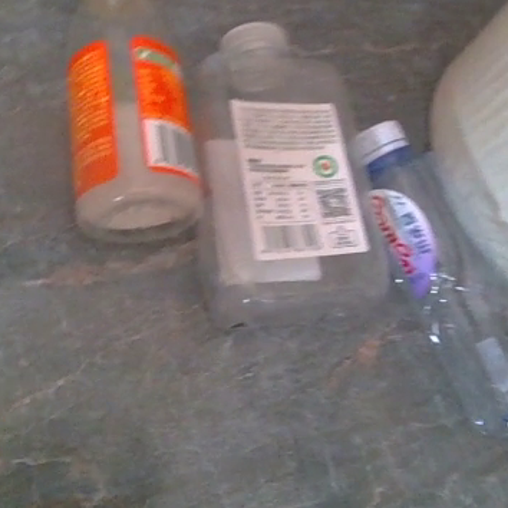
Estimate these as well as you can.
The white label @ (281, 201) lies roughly 18 centimeters from the fingertips.
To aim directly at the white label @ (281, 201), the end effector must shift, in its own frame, down.
